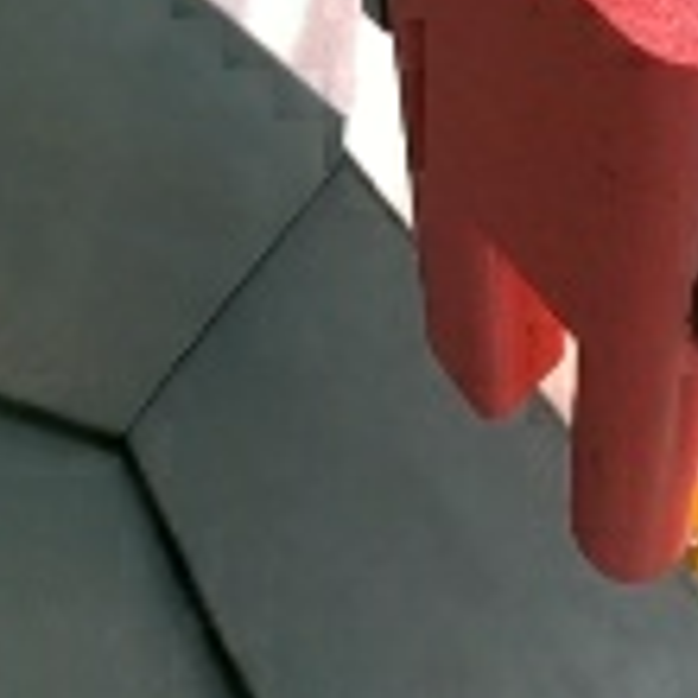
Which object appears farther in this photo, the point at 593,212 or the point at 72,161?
the point at 72,161

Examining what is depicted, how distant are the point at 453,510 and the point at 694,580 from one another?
4.85 inches

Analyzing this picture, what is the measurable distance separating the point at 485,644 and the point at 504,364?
11.60 inches

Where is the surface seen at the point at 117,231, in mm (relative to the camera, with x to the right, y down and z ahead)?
(-118, -46, 541)

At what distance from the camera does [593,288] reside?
0.129 m

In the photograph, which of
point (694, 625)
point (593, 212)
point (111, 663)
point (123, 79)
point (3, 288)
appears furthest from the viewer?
point (123, 79)

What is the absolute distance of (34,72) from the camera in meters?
0.510

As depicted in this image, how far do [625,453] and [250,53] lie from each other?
503mm

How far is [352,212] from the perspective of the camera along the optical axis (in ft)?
2.096

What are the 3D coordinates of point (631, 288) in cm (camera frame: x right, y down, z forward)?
(3.6, -0.6, 12.2)

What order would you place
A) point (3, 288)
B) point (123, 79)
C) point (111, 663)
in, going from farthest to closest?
point (123, 79) → point (3, 288) → point (111, 663)

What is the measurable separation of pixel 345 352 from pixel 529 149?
44.2cm

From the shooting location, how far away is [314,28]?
869mm

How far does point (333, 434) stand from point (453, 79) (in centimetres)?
40.2

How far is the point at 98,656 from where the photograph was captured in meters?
0.419

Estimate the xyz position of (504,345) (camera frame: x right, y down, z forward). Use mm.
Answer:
(28, 0, 177)

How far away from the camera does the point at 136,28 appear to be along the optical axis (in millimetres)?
558

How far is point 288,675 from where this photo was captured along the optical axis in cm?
45.3

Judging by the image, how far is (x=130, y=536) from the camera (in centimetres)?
49.9

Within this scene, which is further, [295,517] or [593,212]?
[295,517]

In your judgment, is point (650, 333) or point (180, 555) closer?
point (650, 333)

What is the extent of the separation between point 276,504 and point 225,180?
163mm

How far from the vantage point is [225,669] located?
1.547ft
